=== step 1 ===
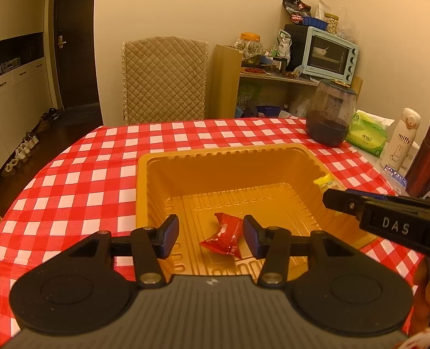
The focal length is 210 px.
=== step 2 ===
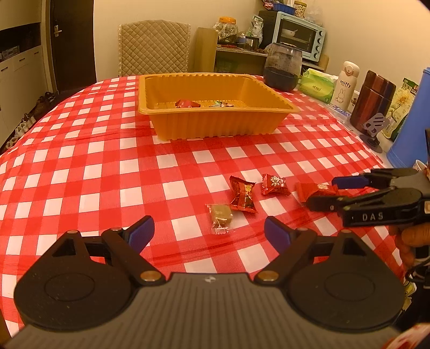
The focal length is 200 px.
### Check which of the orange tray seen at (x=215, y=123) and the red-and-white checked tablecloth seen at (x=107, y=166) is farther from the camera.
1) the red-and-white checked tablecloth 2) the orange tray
2

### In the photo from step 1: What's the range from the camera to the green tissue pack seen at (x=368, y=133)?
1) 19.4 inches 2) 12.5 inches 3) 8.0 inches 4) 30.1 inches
1

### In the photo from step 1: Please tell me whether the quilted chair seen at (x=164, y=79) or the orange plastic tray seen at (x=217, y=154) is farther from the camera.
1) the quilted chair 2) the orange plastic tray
1

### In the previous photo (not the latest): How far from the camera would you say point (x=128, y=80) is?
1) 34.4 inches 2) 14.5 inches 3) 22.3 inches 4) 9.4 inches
1

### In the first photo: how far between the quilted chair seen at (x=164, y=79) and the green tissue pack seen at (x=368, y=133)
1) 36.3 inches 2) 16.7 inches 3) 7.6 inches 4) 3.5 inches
1

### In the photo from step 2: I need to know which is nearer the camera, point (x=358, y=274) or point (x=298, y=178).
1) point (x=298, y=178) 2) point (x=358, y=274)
2

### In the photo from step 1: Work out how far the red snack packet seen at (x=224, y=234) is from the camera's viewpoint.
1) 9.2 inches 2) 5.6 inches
1

